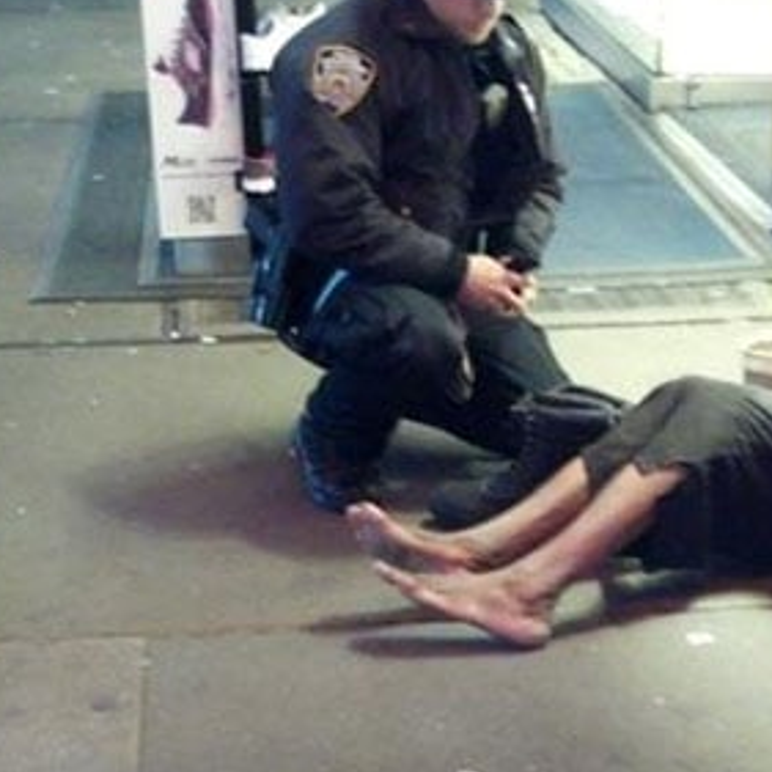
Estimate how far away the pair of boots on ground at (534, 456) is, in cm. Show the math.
Edges: (432, 527), (600, 390)
Physical size: about 43.5 cm
Size in the image = sqrt((600 - 432)^2 + (527 - 390)^2) = 217 px
Focal length: about 2150 px
Depth = focal length * physical size / size in the image = 2150 * 43.5 / 217 = 431.0 cm
